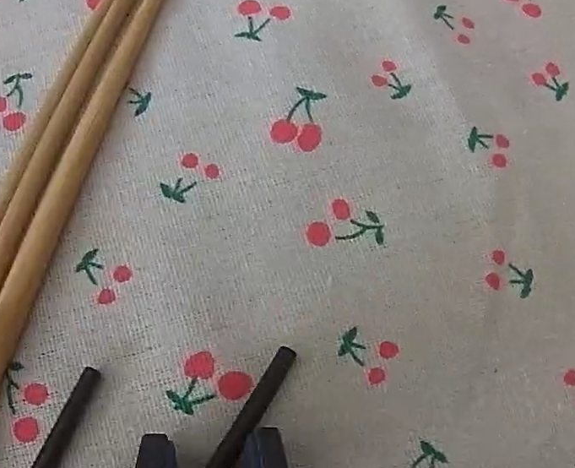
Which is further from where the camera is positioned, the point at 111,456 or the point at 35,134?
the point at 35,134

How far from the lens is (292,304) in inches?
5.34

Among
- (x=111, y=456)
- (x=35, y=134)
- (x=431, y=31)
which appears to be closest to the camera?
(x=111, y=456)

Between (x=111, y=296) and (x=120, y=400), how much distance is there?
2.4 centimetres

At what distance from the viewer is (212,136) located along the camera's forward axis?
15.0 cm

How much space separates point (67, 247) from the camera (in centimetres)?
13.7

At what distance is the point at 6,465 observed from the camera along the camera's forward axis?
0.118 m

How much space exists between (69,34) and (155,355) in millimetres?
93

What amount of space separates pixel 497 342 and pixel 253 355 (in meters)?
0.055

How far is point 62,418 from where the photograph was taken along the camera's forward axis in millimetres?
121

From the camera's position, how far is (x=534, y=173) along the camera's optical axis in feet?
0.494

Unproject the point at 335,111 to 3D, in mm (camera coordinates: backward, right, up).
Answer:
(-154, 12, 31)

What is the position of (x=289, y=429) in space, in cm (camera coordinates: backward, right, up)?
(-12.5, 0.1, -4.0)

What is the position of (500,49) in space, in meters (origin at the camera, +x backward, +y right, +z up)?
(-0.165, 0.061, 0.053)

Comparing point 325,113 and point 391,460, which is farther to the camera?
point 325,113

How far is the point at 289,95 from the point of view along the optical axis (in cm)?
15.5

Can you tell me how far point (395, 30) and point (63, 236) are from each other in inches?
4.06

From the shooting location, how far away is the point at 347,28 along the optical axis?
164 mm

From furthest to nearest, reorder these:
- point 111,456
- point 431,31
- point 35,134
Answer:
point 431,31 > point 35,134 > point 111,456

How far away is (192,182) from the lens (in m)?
0.145

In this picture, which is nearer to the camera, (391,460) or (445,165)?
(391,460)
